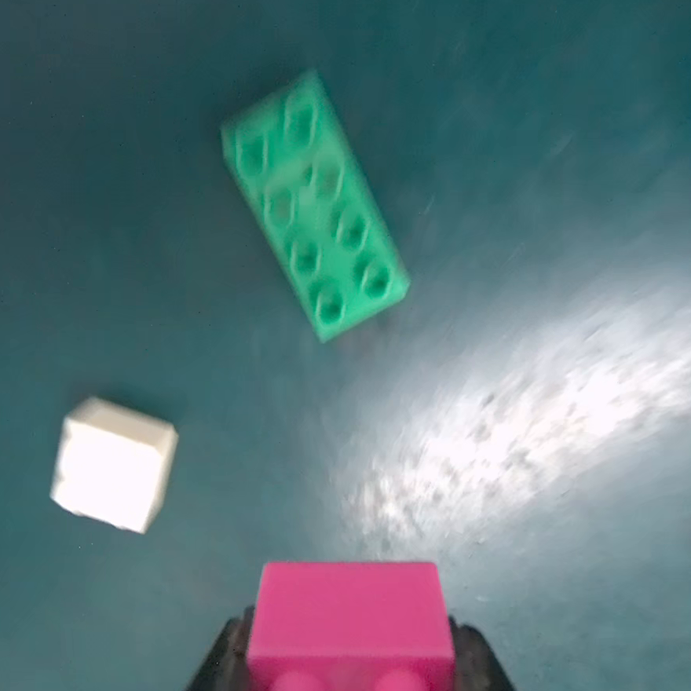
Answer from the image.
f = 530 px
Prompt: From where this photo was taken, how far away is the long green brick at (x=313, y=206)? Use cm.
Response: From the viewpoint of this photo, the long green brick at (x=313, y=206) is 16.2 cm away.

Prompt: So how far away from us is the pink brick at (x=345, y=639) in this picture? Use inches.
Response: In camera coordinates, the pink brick at (x=345, y=639) has a depth of 3.2 in.

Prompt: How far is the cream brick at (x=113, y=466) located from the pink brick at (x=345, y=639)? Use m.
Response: distance from the cream brick at (x=113, y=466) to the pink brick at (x=345, y=639) is roughly 0.135 m

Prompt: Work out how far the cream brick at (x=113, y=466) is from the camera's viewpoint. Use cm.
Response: The distance between the lens and the cream brick at (x=113, y=466) is 18.6 cm.

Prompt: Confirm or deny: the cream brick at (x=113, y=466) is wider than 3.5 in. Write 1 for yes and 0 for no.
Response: 0

